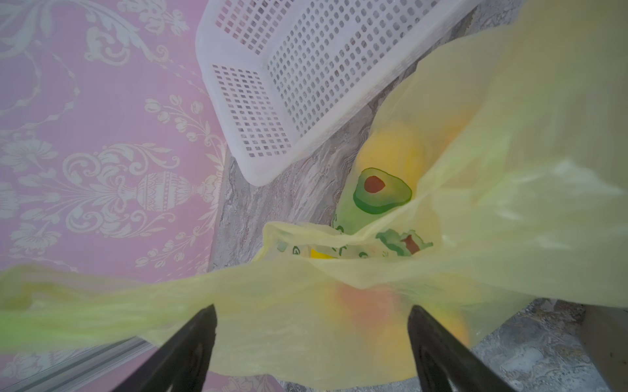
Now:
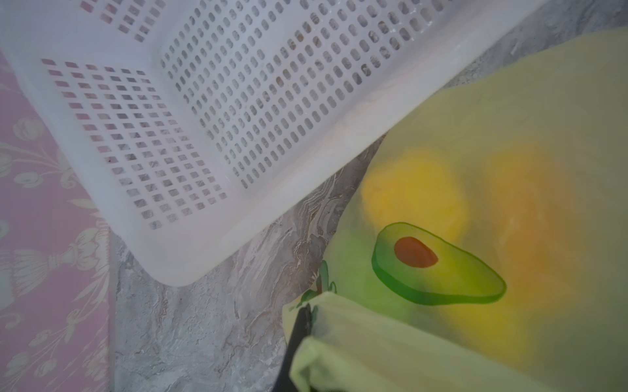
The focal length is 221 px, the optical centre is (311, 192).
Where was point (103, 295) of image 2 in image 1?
[212, 223]
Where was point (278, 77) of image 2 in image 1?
[336, 70]
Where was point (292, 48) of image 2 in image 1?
[347, 50]
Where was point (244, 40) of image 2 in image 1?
[317, 47]
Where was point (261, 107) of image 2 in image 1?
[323, 91]
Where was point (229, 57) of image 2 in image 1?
[307, 59]
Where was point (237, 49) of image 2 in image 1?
[312, 54]
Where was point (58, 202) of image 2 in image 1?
[201, 153]
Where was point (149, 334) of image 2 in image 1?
[234, 253]
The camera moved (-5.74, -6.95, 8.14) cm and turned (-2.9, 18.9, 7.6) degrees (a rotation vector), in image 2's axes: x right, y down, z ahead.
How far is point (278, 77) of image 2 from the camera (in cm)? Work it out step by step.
Match in image 1: (336, 70)
Lens distortion: small, but non-square pixels can throw off triangulation
Estimated depth ≈ 21.8 cm
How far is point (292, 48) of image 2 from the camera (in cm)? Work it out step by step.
Match in image 1: (347, 50)
Lens distortion: small, but non-square pixels can throw off triangulation
Estimated depth ≈ 21.1 cm
